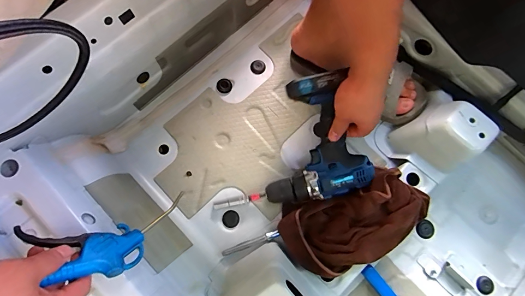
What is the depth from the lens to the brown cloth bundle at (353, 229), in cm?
52.8
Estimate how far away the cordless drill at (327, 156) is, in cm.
52.5
